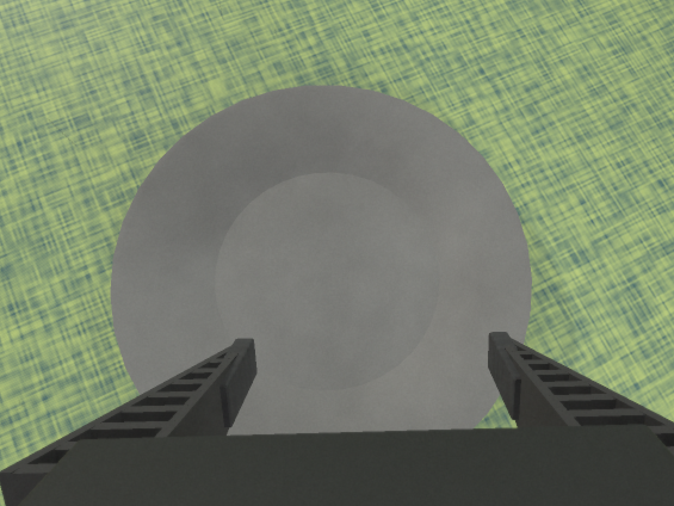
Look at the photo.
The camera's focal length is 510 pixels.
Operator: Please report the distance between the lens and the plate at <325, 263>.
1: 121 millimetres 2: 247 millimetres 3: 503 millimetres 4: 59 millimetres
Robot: 2: 247 millimetres
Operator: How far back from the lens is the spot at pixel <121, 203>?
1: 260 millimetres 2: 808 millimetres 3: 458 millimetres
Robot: 1: 260 millimetres
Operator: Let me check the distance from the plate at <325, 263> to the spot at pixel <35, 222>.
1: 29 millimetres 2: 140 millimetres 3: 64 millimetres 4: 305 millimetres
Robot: 2: 140 millimetres
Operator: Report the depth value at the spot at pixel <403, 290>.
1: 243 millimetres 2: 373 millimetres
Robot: 1: 243 millimetres
